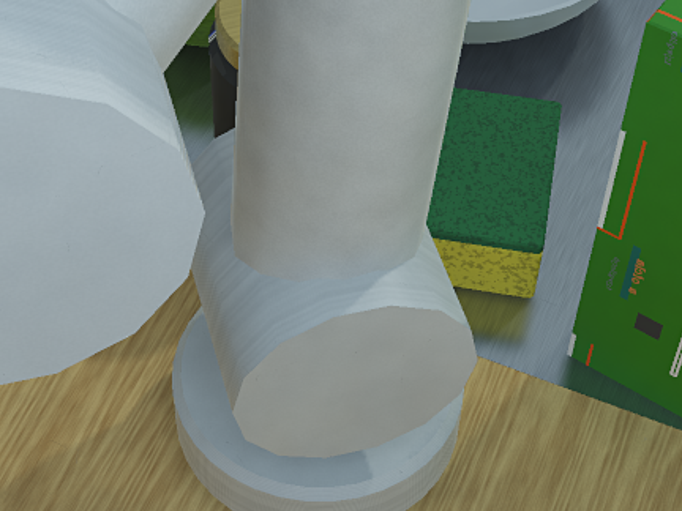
**Question:** So how far is the sponge at 494,190 from the point at 578,207? Use millimeters.
**Answer:** About 64 mm, straight-line.

**Question:** So how far is the point at 488,33 from the point at 296,234? Use millimeters.
**Answer:** About 275 mm, straight-line.

**Question:** So how far is the point at 422,95 from the point at 488,453? Use millimeters.
**Answer:** About 224 mm, straight-line.

**Question:** So how far is the point at 245,125 from the point at 464,227? Use millimeters.
**Answer:** About 198 mm, straight-line.

**Question:** Give the depth of the sponge at 494,190 relative to the camera. Use millimeters.
**Answer:** Depth: 689 mm.

**Question:** Where along the depth axis is the point at 422,95, counting from the camera? Use millimeters.
**Answer:** Around 471 mm.

**Question:** does the point at 464,227 exceed 400 mm in distance from the camera
(yes/no)
**Answer:** Yes.

**Question:** Checking: how far is the point at 488,453 from my camera right now? Use millimeters.
**Answer:** Looks like 648 mm.

